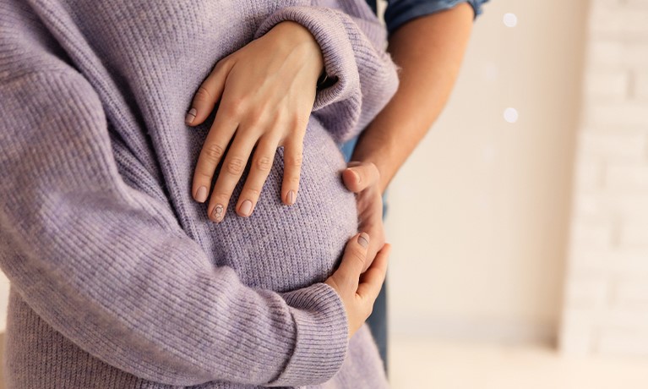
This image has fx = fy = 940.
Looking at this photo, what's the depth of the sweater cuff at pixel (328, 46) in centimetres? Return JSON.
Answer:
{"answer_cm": 77.5}
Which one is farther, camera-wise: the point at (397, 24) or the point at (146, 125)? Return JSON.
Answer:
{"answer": "point at (397, 24)"}
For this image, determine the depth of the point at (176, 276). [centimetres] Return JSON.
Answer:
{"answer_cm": 68.6}
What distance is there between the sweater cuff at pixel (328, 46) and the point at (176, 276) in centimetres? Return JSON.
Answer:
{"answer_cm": 23.1}
